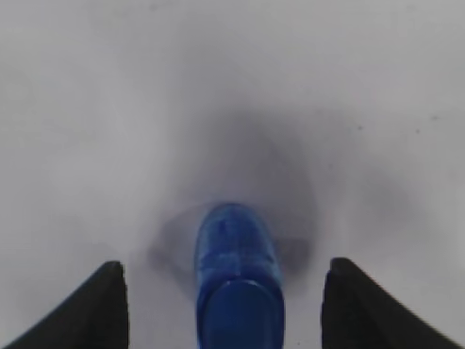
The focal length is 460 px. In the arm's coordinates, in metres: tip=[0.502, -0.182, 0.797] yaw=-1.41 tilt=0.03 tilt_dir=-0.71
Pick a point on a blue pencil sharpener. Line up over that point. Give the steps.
Blue pencil sharpener: pixel (238, 289)
Spot straight below the gripper: (222, 274)
Error right in the image: about 0.003 m
Error up in the image: about 0.012 m (measured parallel to the ground, though from here the point appears below the landing spot)
Image right, in the arm's axes = (cos(yaw), sin(yaw)) = (cos(-1.41), sin(-1.41)) = (0.160, -0.987)
Image up, in the arm's axes = (-sin(yaw), cos(yaw)) = (0.987, 0.160)
Move = error right * image right + error up * image up = 0.003 * (0.160, -0.987) + 0.012 * (0.987, 0.160) = (0.012, -0.001) m
Goal = tip + move = (0.502, -0.182) + (0.012, -0.001) = (0.514, -0.183) m
Length of the move = sqrt(0.012^2 + (-0.001)^2) = 0.012 m
Lined up before the move (within 0.02 m)? 0.012 < 0.02, so yes
